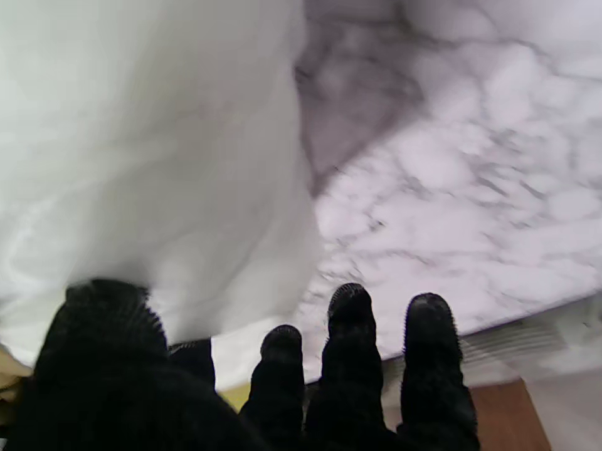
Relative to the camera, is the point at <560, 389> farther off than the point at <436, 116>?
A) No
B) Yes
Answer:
B)
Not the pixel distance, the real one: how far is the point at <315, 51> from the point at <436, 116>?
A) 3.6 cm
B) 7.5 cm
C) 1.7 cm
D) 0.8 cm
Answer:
B)
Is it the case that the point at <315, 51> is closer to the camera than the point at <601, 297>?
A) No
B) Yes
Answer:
B)
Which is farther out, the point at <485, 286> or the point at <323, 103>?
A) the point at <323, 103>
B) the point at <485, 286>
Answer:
B)
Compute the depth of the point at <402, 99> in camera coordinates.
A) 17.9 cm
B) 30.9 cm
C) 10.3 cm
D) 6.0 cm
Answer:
A)
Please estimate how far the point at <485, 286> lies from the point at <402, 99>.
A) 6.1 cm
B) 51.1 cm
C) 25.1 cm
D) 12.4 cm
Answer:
C)
